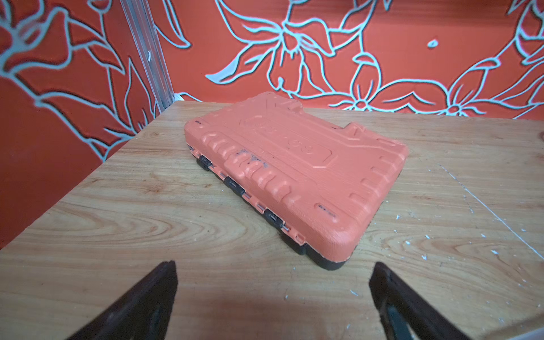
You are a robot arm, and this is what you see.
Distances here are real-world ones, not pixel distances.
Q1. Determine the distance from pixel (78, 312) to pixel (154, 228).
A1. 79 millimeters

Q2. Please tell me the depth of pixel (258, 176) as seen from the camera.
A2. 195 millimeters

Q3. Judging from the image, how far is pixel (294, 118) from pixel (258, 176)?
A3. 136 millimeters

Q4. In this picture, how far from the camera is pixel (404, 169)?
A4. 301 millimeters

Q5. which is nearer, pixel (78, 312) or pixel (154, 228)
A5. pixel (78, 312)

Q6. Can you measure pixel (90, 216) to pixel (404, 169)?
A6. 434 millimeters

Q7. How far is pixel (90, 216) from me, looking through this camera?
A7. 226 millimeters

